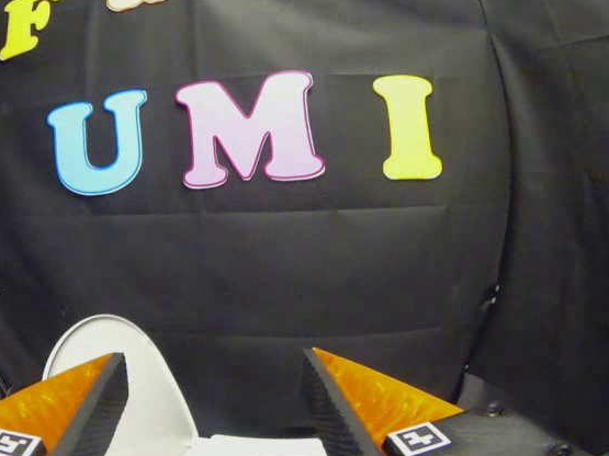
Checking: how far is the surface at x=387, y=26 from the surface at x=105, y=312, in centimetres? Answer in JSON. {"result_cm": 125.1}
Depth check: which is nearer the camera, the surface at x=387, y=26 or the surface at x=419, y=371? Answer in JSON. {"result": "surface at x=387, y=26"}
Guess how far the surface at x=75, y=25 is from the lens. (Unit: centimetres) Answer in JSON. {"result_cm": 82.8}
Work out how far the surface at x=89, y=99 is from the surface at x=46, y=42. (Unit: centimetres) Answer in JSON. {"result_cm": 37.9}
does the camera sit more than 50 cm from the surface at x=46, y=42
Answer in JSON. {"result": true}
